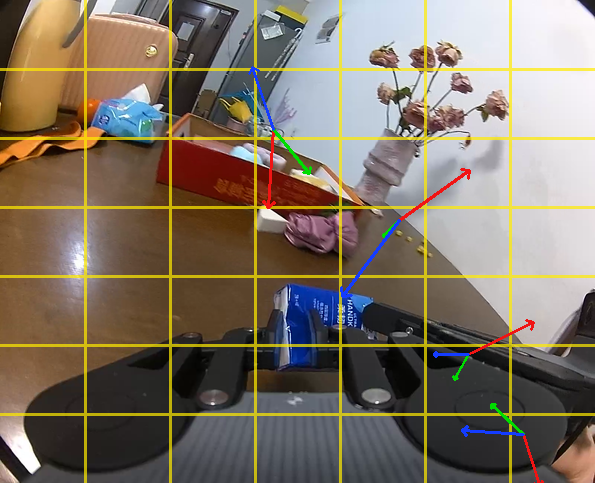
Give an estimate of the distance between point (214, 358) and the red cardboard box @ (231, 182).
Around 32.8 centimetres.
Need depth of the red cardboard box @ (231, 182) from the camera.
That's 37.4 centimetres.
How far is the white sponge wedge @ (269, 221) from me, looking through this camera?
36.6 centimetres, roughly.
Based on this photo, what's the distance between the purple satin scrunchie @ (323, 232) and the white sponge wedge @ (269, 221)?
roughly 7.4 centimetres
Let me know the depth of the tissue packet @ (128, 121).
I'd say 39.5 centimetres.
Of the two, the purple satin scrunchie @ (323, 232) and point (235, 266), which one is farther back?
The purple satin scrunchie @ (323, 232) is deeper.
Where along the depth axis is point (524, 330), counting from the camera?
Approximately 51.8 centimetres.
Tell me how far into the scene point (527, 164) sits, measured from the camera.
56.3 centimetres, roughly.
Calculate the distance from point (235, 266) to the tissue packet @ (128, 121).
Best guess: 36.1 centimetres.
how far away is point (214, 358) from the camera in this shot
The depth is 7.7 centimetres.
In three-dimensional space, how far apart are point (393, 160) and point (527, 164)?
It's about 42.3 centimetres.
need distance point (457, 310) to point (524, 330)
It comes to 29.1 centimetres.
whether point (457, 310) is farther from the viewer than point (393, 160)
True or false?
False.
